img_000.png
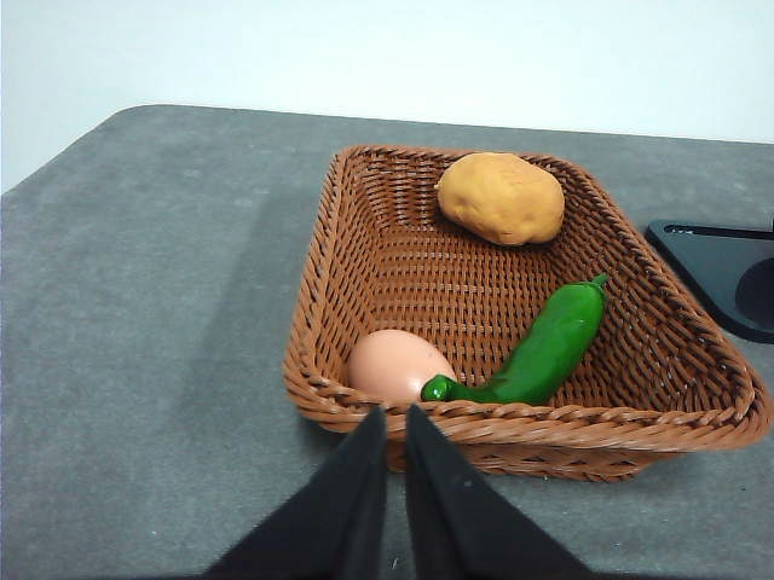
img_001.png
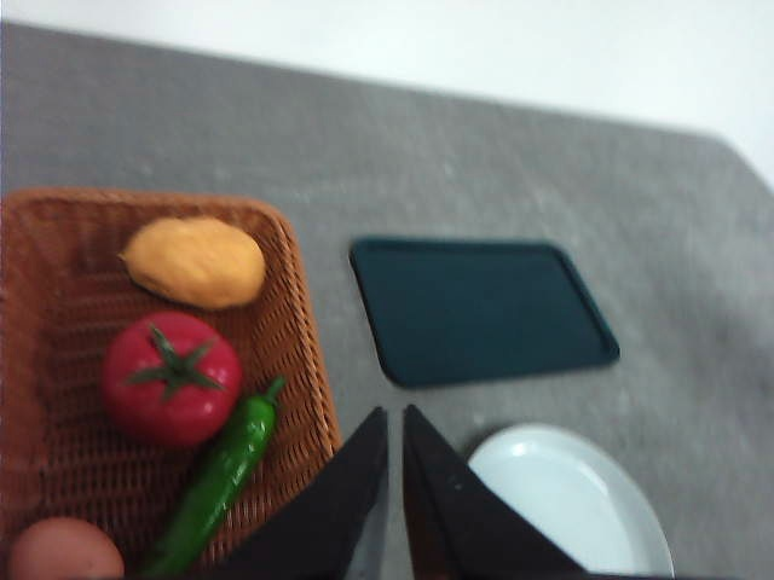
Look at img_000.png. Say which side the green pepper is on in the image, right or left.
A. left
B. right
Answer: B.
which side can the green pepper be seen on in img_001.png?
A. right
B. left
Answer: B.
